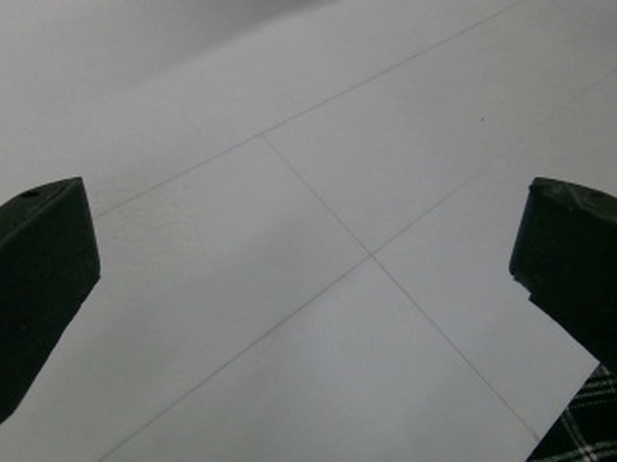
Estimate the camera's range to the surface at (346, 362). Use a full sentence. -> Judging by eye, the surface at (346, 362) is 18.7 centimeters from the camera.
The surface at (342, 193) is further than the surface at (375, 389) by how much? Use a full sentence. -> The additional distance from the camera to the surface at (342, 193), beyond the surface at (375, 389), is 4.7 centimeters.
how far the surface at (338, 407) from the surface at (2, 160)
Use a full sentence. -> In the real scene, the surface at (338, 407) and the surface at (2, 160) are separated by 19.9 centimeters, point to point.
